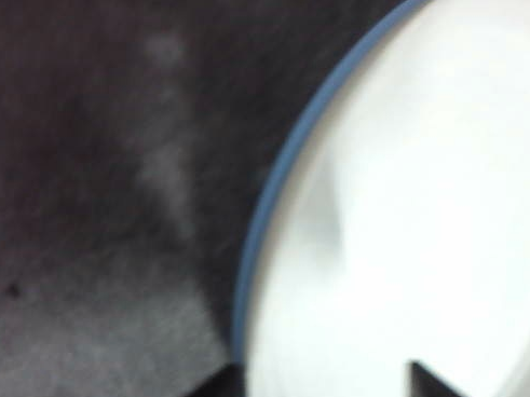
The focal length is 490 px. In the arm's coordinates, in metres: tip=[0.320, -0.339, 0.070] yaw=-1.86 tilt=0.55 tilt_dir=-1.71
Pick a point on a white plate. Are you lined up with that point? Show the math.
White plate: pixel (453, 217)
Going straight down, the gripper lands at: (281, 338)
Error right in the picture ≈ 0.071 m
Error up in the picture ≈ 0.028 m
Picture right, in the arm's axes = (cos(yaw), sin(yaw)) = (cos(-1.86), sin(-1.86)) = (-0.285, -0.958)
Picture up, in the arm's axes = (-sin(yaw), cos(yaw)) = (0.958, -0.285)
Move = error right × picture right + error up × picture up = 0.071 × (-0.285, -0.958) + 0.028 × (0.958, -0.285) = (0.007, -0.076) m
Goal = tip + move = (0.320, -0.339) + (0.007, -0.076) = (0.327, -0.415) m
Distance to move = √(0.007² + (-0.076)²) = 0.076 m
Lined up (within 0.02 m)? 0.076 ≥ 0.02, so no
